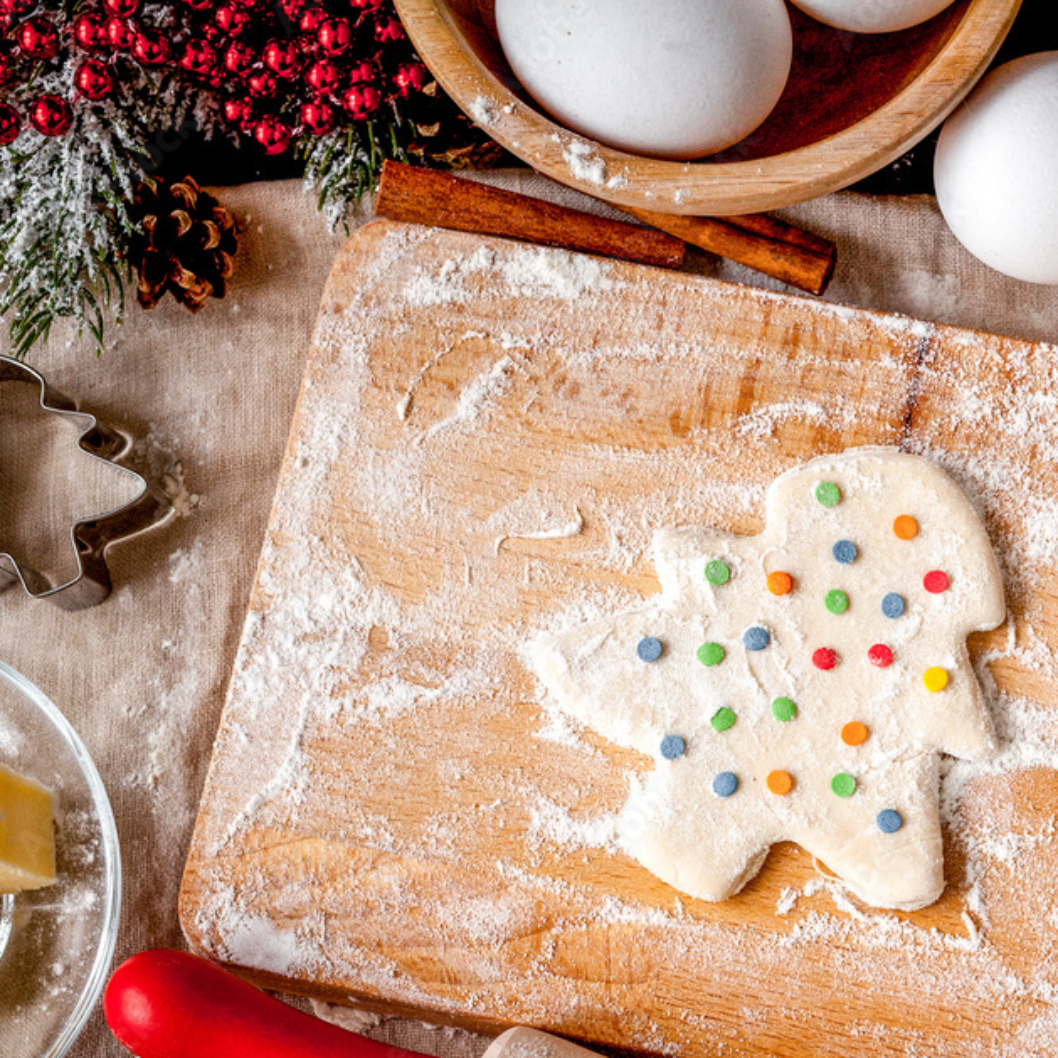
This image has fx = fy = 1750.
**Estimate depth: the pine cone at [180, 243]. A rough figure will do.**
39 cm

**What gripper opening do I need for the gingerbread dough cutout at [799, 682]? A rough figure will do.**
10 cm

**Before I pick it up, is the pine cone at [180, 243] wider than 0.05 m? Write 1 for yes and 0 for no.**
0

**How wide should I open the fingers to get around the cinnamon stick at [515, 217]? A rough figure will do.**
1 cm

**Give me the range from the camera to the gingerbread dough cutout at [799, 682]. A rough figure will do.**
37 cm

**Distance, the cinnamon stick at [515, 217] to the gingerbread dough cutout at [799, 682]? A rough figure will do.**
12 cm

